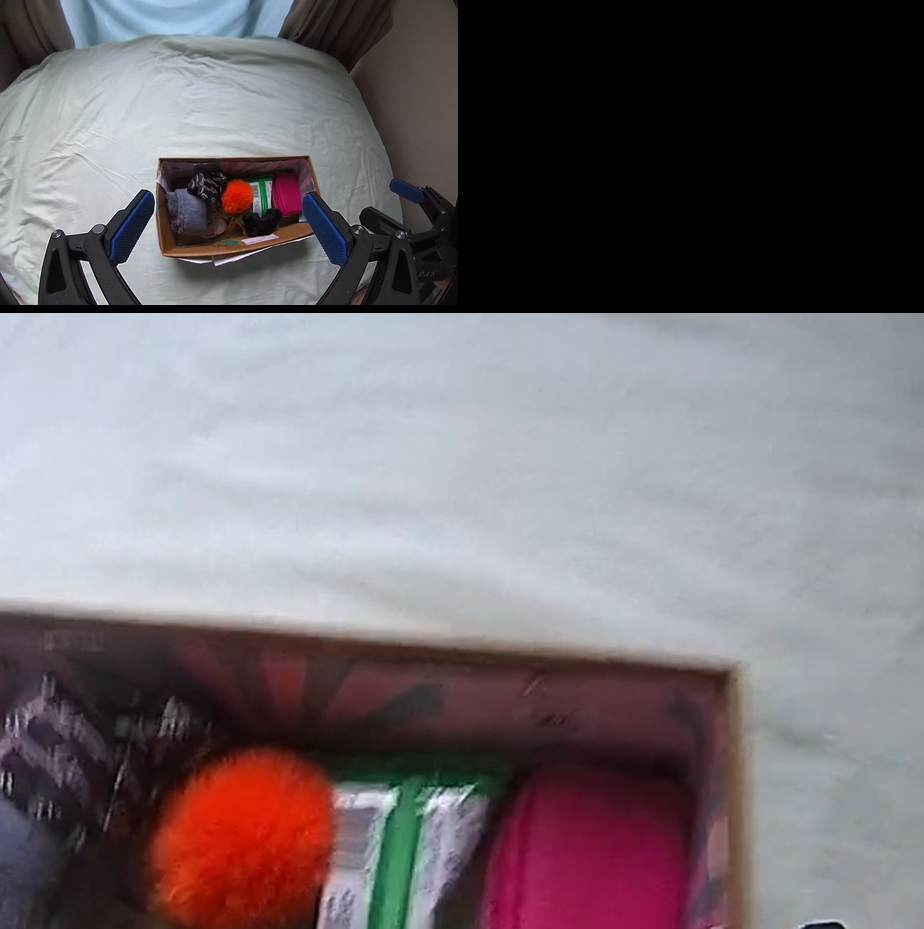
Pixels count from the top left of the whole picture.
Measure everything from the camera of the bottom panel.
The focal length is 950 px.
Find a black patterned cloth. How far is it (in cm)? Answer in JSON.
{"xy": [84, 761], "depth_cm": 31.1}
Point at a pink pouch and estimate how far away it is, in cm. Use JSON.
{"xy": [594, 916], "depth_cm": 31.0}
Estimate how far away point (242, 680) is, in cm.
34.8
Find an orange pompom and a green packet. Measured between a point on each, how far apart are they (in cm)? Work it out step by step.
Orange pompom: pixel (239, 839), depth ≈ 31.4 cm
Green packet: pixel (398, 869), depth ≈ 32.0 cm
Offset in the image plane ≈ 5.5 cm
Depth offset = 32.0 - 31.4 = 0.6 cm
Total distance = √(offset in the image plane² + depth offset²) = √(5.5² + 0.6²) = 5.5 cm
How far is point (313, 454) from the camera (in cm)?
47.4
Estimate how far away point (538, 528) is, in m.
0.431
